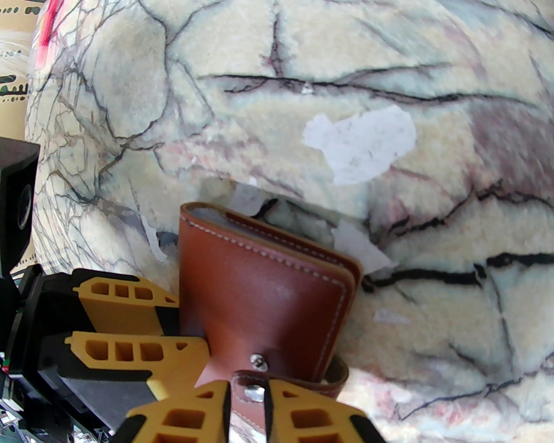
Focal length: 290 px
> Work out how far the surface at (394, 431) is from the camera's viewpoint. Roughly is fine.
That's 9 cm.
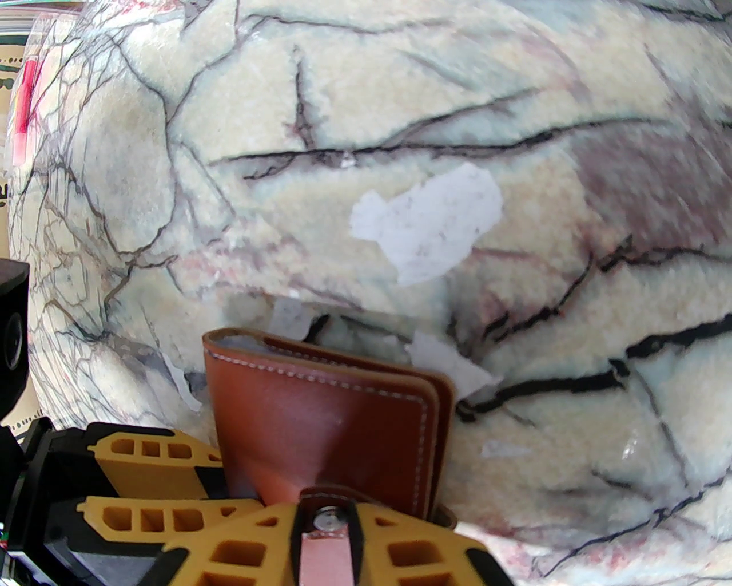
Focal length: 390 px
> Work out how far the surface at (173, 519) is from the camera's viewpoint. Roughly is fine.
That's 10 cm.
